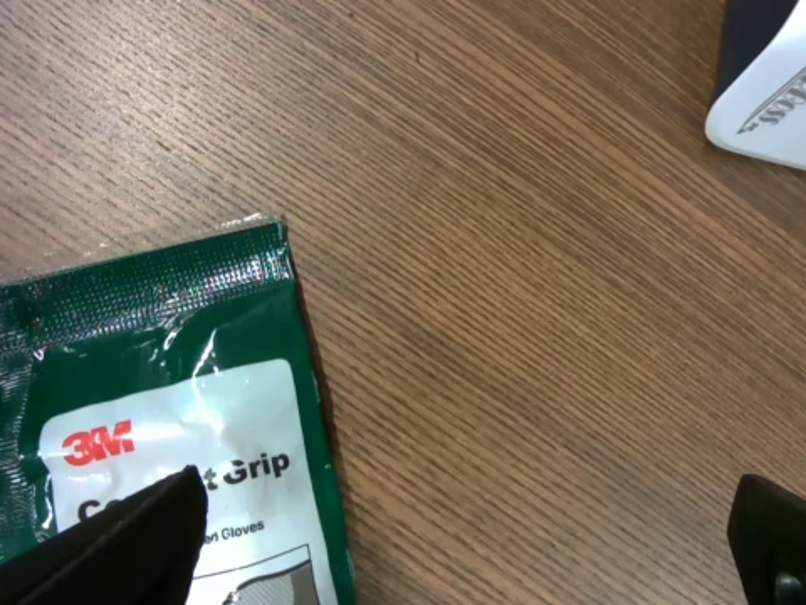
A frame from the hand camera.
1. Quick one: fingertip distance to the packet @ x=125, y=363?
I estimate 0.099 m.
